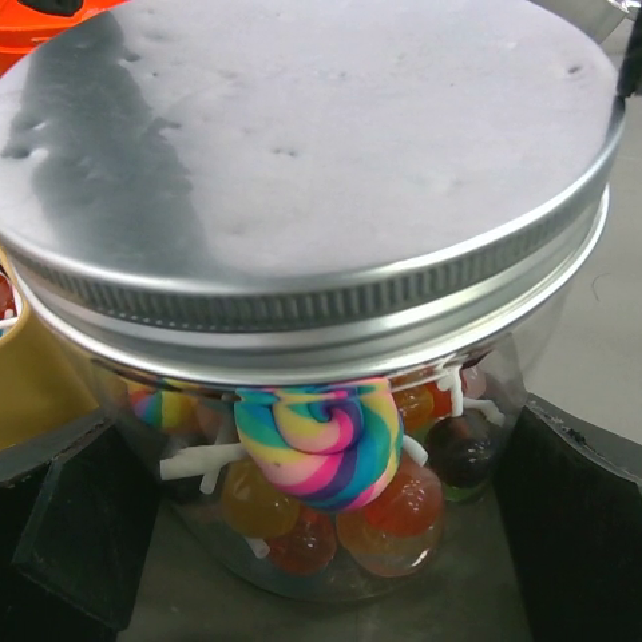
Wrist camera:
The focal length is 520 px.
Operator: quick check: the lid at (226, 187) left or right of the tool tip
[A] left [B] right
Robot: [A] left
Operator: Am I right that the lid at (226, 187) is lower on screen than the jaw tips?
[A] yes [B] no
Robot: [B] no
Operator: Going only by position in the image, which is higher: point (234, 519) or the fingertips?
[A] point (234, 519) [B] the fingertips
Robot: [B] the fingertips
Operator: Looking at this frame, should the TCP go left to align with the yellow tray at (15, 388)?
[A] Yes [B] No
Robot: [A] Yes
